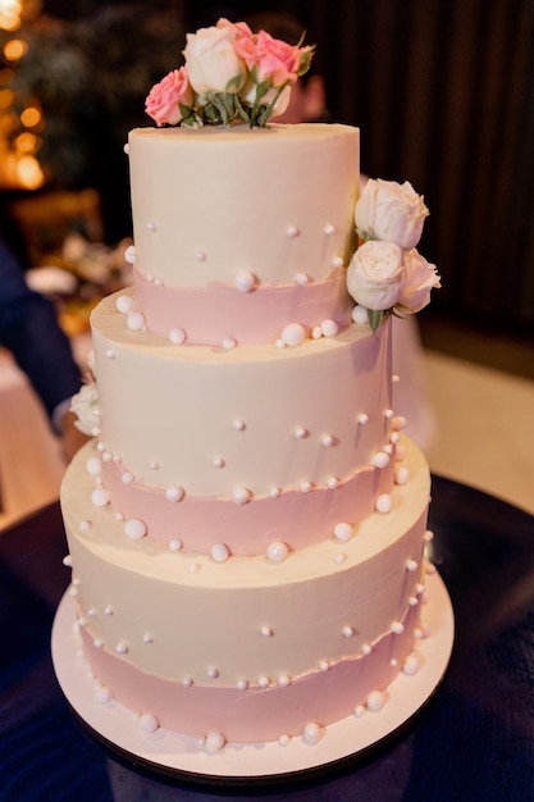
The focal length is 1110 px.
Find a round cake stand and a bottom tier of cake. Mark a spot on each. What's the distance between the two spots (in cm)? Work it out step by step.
Round cake stand: at (263, 753), depth: about 86.3 cm
Bottom tier of cake: at (249, 620), depth: about 82.7 cm
Gap across the image: about 11.1 cm
Depth gap = 86.3 - 82.7 = 3.6 cm
Straight-line distance = sqrt(gap across the image^2 + depth gap^2) = sqrt(11.1^2 + 3.6^2) = 11.7 cm
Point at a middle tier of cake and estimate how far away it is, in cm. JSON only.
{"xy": [245, 434], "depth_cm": 81.4}
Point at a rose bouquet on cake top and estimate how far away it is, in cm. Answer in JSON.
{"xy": [228, 78], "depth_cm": 77.8}
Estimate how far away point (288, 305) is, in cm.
82.3
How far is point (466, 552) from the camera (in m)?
1.090
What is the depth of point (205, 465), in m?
0.825
